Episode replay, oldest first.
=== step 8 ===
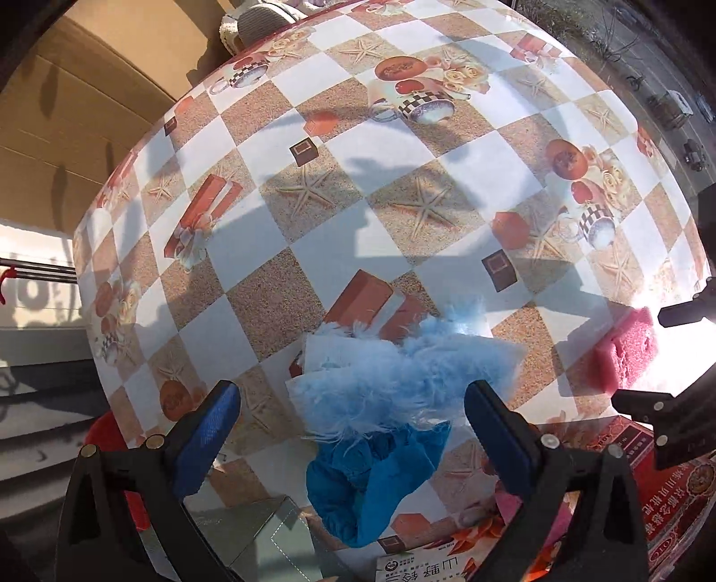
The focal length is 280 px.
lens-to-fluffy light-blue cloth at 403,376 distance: 138 mm
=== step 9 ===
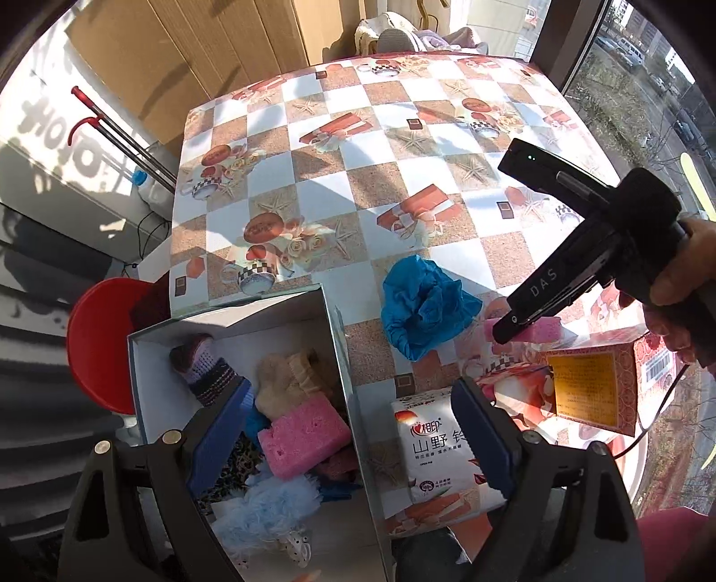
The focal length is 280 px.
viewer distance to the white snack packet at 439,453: 194 mm
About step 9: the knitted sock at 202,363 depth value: 238 mm
